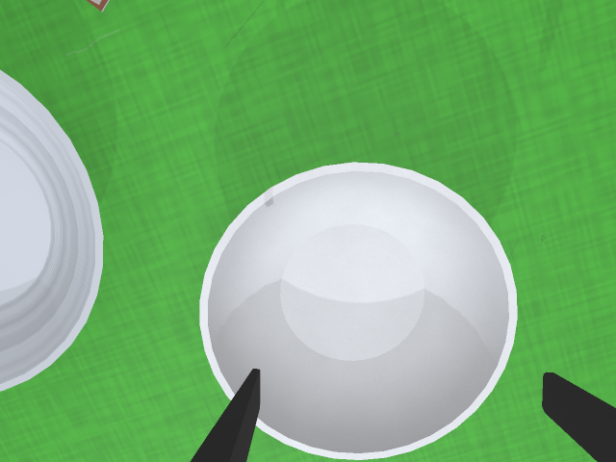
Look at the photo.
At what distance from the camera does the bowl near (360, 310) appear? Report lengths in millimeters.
~204 millimeters.
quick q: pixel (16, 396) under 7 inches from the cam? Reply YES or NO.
NO.
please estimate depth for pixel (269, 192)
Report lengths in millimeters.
~165 millimeters.
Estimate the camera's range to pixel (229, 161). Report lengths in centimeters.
~19.6 centimeters.
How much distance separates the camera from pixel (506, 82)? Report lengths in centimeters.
~18.6 centimeters.
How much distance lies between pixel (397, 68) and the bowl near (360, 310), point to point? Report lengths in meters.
~0.100 meters.
